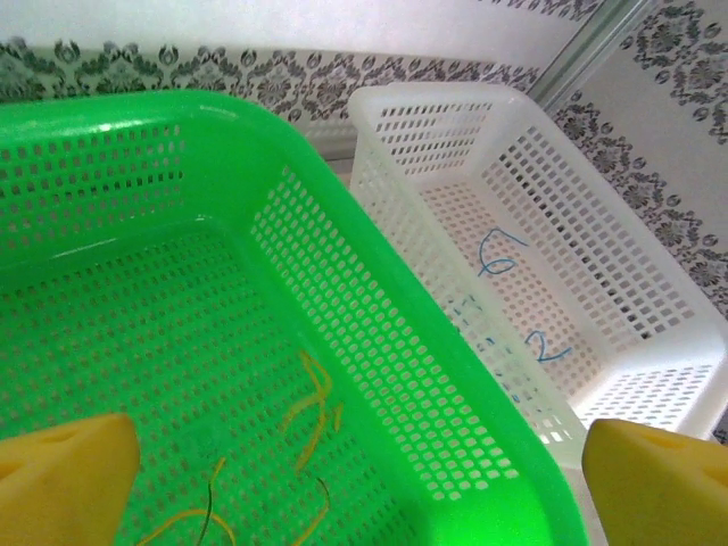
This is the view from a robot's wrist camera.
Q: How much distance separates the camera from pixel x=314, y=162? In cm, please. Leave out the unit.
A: 29.9
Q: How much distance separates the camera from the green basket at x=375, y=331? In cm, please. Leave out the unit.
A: 29.8
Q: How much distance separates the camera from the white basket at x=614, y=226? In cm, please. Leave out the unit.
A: 44.8
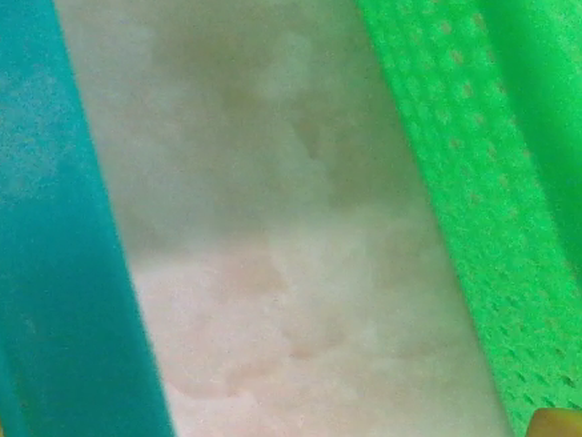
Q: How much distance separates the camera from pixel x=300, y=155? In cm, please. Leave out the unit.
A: 16.9
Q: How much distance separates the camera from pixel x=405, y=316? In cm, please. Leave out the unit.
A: 17.6
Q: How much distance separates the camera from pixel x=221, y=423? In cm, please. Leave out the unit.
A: 15.5
